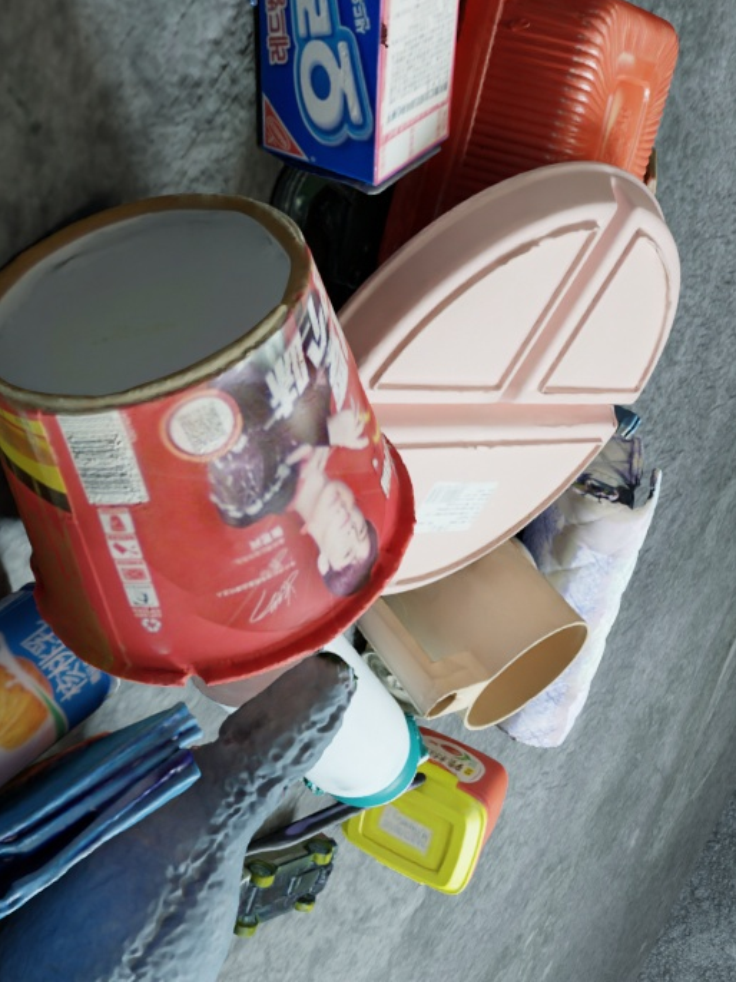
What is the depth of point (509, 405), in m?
0.568
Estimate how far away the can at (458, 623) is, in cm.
78.5
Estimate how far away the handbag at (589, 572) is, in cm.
86.7
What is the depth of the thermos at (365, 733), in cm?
67.6
